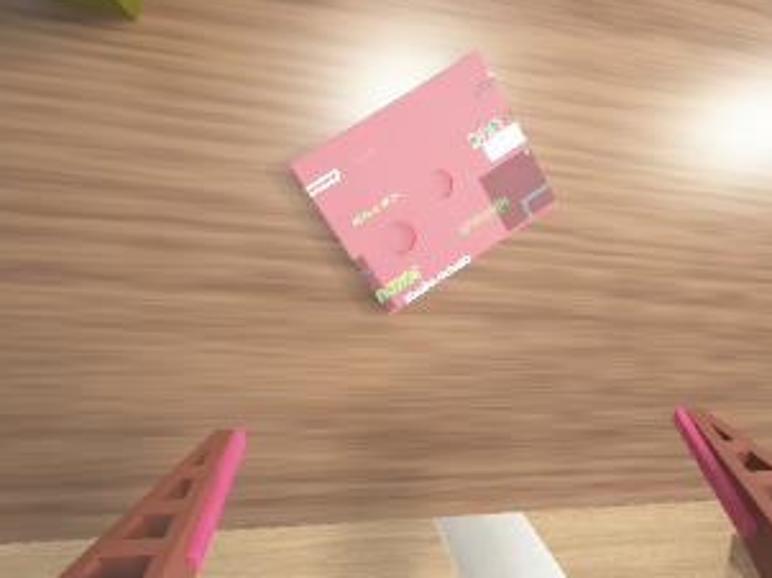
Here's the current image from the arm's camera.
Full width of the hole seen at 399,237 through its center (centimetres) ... 2
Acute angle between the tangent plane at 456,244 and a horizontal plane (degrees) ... 0
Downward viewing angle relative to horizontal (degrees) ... 76
